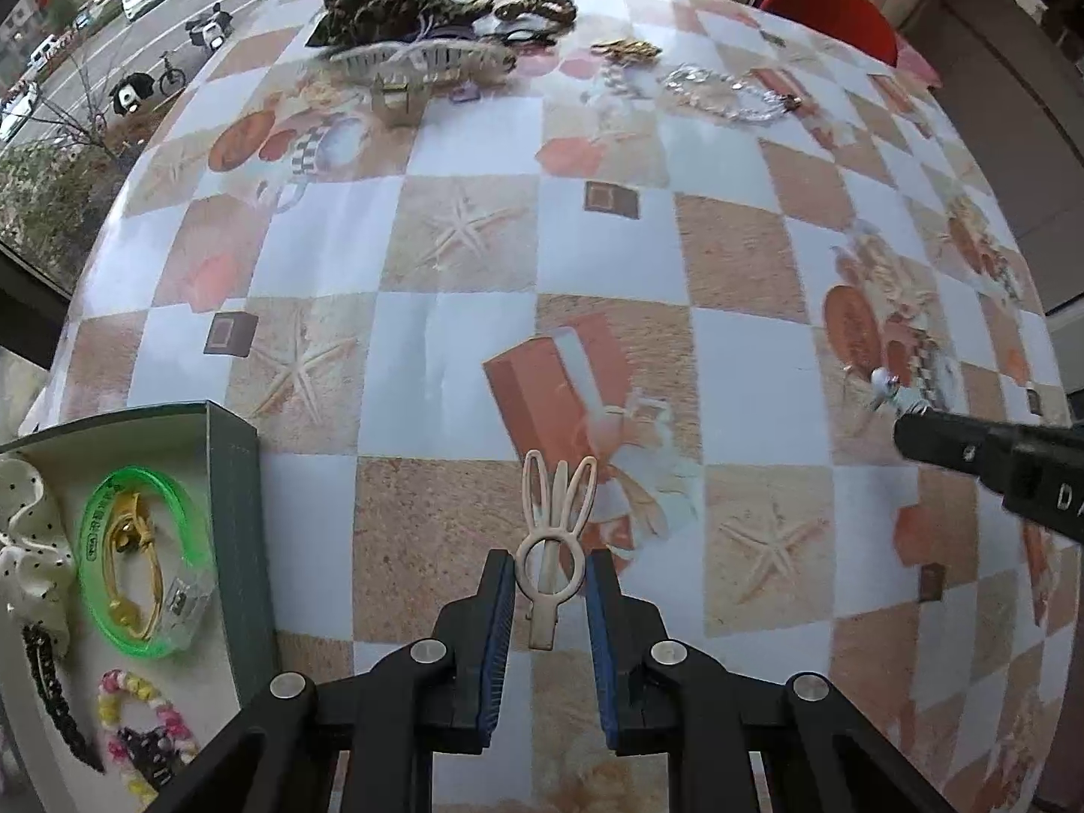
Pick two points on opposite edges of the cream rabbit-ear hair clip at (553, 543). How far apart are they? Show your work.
Physical size ≈ 5.8 cm
Edges: (544, 650), (561, 461)
Apparent size = √((561 − 544)² + (650 − 461)²) = 190 px
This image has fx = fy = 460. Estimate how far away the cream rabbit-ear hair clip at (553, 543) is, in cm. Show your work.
Distance from the camera = focal length × physical size ÷ apparent size = 460 × 5.8 ÷ 190 = 14.0 cm
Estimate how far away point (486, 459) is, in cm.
16.1
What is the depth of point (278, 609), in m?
0.141
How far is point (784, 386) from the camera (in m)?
0.180
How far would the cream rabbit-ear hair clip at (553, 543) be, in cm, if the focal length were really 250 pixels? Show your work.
Distance from the camera = focal length × physical size ÷ apparent size = 250 × 5.8 ÷ 190 = 7.6 cm
